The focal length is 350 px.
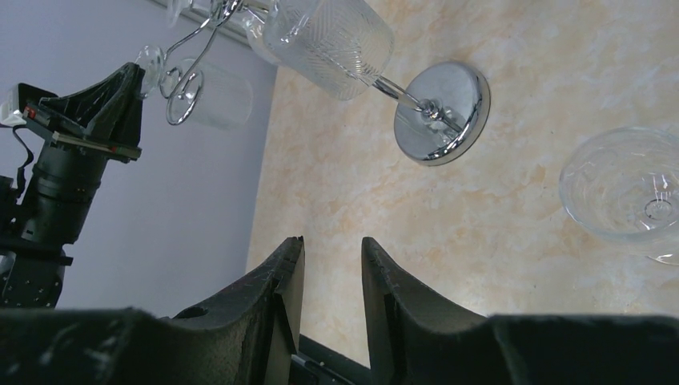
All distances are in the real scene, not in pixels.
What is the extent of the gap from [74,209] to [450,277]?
43.7 cm

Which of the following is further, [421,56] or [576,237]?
[421,56]

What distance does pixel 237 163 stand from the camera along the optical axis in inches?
36.51

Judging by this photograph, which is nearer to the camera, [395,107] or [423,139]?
[423,139]

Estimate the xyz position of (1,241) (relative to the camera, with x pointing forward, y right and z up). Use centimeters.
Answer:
(34.0, -33.6, -4.6)

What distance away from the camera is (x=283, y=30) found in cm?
23.0

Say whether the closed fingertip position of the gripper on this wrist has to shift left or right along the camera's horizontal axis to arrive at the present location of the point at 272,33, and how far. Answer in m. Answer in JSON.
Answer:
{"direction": "left", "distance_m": 0.042}

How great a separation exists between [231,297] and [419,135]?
17.63 inches

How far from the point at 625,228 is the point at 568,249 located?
6.0cm

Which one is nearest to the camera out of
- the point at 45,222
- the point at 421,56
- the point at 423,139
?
the point at 45,222

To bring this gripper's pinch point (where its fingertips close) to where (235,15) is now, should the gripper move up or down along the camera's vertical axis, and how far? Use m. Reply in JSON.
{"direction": "up", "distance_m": 0.185}

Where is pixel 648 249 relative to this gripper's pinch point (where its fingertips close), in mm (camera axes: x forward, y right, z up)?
(142, 266, -26)

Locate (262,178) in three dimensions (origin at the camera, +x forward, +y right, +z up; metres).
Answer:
(0.892, -0.200, 0.042)

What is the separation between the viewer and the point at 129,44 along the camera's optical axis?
30.29 inches

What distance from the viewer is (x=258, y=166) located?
3.177 ft

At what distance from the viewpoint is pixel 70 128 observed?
1.095 ft

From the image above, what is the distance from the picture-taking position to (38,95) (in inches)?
15.34

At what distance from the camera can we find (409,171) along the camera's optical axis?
0.521 meters

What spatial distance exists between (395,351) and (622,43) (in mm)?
424

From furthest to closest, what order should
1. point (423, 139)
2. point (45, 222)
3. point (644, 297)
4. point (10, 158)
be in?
1. point (10, 158)
2. point (423, 139)
3. point (45, 222)
4. point (644, 297)

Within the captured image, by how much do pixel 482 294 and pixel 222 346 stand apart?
41.0 cm

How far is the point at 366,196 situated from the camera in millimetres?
582

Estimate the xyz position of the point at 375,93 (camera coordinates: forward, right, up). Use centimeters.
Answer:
(61.2, 6.4, 17.9)

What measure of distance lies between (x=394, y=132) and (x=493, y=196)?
18.5 centimetres

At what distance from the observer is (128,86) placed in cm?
34.1

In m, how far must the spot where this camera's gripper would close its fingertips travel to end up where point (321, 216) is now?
0.518

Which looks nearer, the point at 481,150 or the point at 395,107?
the point at 481,150
